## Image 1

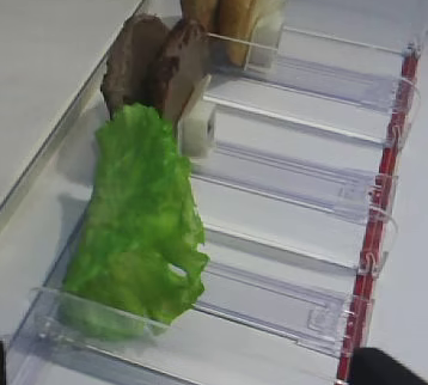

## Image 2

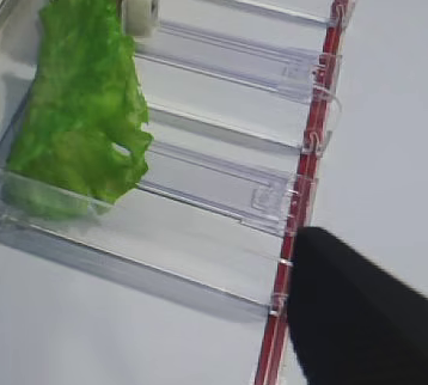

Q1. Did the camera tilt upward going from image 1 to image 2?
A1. no

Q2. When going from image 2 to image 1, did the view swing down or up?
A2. up

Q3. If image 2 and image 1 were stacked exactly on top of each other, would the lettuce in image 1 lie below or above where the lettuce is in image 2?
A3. below

